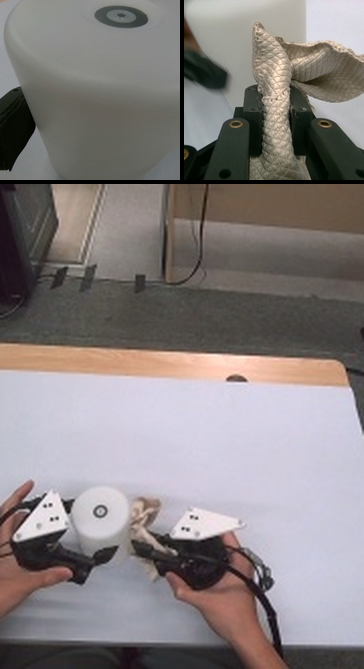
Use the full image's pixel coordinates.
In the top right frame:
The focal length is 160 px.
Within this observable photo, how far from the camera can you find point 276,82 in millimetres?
88

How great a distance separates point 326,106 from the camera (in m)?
0.177

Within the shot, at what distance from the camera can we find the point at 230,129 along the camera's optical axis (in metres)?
0.066

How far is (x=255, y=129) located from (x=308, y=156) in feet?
0.090

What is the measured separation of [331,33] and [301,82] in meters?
0.185

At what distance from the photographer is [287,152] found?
75 millimetres

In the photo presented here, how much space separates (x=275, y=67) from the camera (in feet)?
0.298

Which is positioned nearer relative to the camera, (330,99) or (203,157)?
(203,157)

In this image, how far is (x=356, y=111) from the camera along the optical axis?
16.9cm

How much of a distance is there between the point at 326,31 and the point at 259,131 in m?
0.242

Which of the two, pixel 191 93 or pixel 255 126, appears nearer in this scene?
pixel 255 126

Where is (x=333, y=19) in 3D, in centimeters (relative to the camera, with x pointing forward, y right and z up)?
(29.3, 10.2, 12.2)

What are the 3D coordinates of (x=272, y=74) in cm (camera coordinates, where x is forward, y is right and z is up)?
(9.0, -0.1, 0.8)

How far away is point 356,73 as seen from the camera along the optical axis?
0.100 m

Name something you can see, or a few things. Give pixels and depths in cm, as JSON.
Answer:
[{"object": "cloth", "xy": [323, 75], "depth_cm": 11.4}]

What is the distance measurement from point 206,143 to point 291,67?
125 mm

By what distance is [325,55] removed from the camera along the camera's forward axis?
0.317ft

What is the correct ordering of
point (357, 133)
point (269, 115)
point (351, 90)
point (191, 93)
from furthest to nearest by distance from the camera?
point (191, 93) > point (357, 133) > point (351, 90) > point (269, 115)
